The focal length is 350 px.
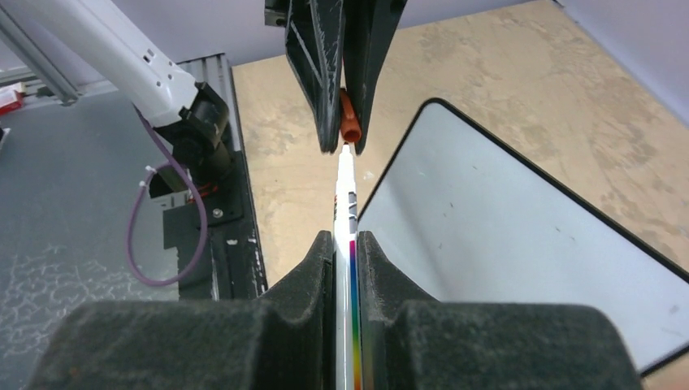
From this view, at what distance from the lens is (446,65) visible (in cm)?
67.1

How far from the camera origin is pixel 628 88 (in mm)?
617

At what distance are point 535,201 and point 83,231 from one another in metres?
0.59

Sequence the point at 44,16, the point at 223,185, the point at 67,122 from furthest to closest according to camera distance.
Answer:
the point at 67,122
the point at 223,185
the point at 44,16

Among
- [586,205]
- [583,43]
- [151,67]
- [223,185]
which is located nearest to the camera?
[586,205]

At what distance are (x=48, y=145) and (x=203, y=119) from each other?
0.38 metres

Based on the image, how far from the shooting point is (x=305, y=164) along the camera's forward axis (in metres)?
0.56

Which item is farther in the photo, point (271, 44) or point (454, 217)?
point (271, 44)

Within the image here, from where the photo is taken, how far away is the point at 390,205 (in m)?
0.42

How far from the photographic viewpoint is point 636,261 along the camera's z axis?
0.870ft

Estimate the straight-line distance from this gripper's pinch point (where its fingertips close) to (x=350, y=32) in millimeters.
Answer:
123

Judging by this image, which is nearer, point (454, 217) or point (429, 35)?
point (454, 217)

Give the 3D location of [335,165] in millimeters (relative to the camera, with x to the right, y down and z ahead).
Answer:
(-26, -57, 562)

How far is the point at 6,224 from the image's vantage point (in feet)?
1.73

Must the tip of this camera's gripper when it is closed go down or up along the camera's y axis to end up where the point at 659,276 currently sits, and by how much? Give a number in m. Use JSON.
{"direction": "down", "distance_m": 0.041}

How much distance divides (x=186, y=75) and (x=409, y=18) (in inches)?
19.98

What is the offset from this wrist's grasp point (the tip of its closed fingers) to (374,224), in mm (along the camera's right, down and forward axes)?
(31, 14, 292)

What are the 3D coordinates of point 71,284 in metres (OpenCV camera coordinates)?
(-0.378, 0.113, 0.471)

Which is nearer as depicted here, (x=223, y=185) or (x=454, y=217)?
(x=454, y=217)

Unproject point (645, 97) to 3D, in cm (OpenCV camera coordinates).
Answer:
(51.1, -18.0, 60.5)

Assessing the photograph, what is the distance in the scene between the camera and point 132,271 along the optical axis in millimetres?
475

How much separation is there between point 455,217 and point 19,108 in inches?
31.98

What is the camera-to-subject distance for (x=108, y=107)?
648 mm

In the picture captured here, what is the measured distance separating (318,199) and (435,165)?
213mm

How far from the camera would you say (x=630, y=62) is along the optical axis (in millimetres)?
645

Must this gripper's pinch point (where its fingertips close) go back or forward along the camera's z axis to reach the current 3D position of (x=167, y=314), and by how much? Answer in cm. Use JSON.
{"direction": "back", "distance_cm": 11.6}

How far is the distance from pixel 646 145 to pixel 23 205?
983mm
